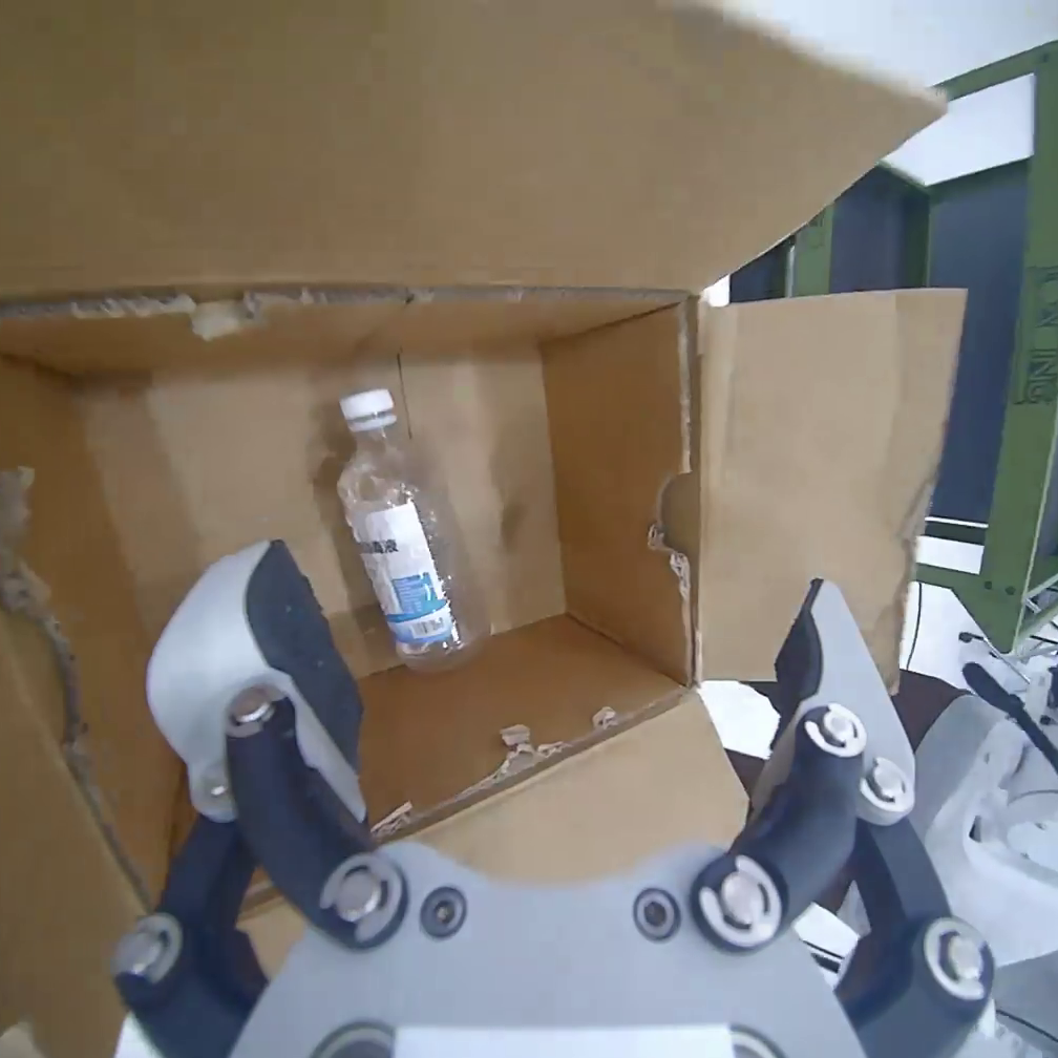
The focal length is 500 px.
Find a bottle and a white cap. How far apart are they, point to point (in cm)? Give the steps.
Bottle: at (401, 525), depth ≈ 29.8 cm
White cap: at (368, 409), depth ≈ 28.8 cm
Difference across the image ≈ 6.8 cm
Depth difference = 29.8 - 28.8 = 1.0 cm
Total distance = √(difference across the image² + depth difference²) = √(6.8² + 1.0²) = 6.9 cm
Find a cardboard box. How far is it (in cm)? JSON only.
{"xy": [475, 209], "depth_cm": 14.9}
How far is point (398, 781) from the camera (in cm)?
26.0
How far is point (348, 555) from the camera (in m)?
0.345
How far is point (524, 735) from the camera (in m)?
0.282
